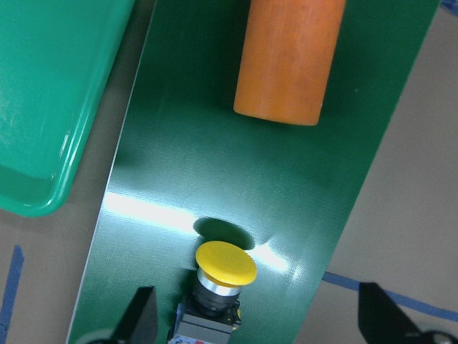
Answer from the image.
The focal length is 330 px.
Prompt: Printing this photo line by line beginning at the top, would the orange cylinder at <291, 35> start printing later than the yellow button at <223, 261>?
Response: no

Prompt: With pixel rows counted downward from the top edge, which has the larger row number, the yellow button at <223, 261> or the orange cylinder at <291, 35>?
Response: the yellow button

